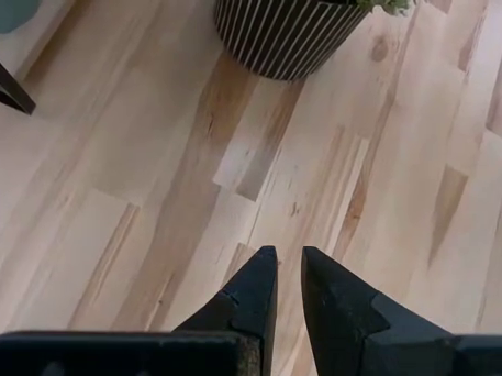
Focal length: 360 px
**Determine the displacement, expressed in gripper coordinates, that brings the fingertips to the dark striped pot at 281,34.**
Right 0.6 cm, then up 8.4 cm, then forward 21.9 cm

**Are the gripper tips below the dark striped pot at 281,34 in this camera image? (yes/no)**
Yes

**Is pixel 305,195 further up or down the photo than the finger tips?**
Up

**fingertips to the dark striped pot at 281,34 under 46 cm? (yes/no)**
Yes

